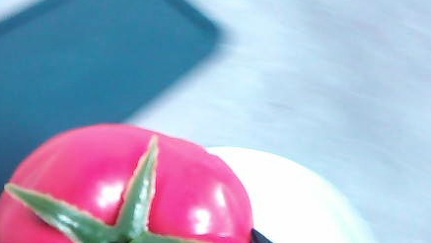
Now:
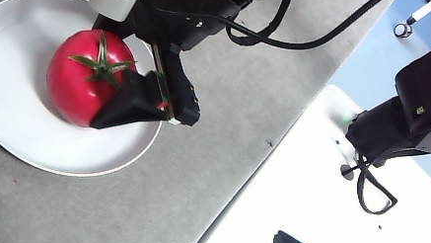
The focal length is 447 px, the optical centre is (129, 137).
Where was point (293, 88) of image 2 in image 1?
out of view
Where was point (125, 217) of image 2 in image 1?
out of view
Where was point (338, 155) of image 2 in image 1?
out of view
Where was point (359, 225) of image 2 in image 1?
out of view
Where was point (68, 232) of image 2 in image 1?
out of view
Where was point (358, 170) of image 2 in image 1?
out of view
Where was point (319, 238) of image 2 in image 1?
out of view
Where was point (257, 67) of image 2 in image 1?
out of view
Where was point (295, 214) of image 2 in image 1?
out of view
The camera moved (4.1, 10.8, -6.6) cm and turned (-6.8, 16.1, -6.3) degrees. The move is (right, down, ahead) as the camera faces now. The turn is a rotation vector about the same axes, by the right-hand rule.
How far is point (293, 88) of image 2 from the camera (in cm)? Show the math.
In image 1: out of view, so can't triangulate
Depth by eye ~ 54.4 cm
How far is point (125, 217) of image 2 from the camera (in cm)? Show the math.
In image 1: out of view, so can't triangulate
Depth by eye ~ 39.1 cm
